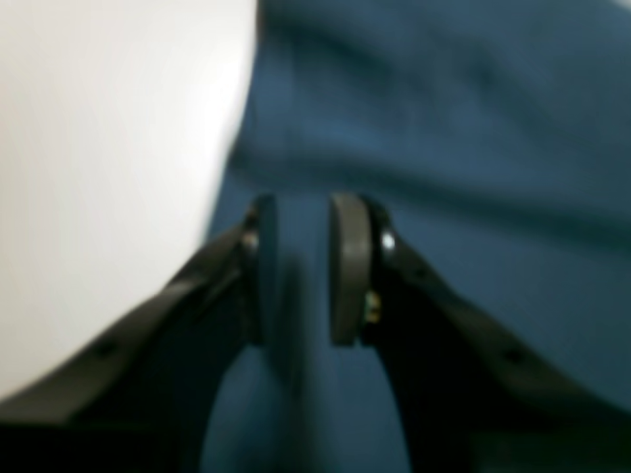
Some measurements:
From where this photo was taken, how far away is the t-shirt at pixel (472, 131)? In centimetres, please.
From the viewpoint of this photo, the t-shirt at pixel (472, 131) is 18.8 centimetres away.
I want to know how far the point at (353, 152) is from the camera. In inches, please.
The point at (353, 152) sits 6.7 inches from the camera.
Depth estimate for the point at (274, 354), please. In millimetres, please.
The point at (274, 354) appears at a camera distance of 154 millimetres.
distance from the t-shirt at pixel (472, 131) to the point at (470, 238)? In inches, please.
The segment joining the t-shirt at pixel (472, 131) and the point at (470, 238) has a length of 2.2 inches.
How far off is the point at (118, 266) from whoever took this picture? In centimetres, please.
Seen from the camera, the point at (118, 266) lies at a depth of 14.1 centimetres.
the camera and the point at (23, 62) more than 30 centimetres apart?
no
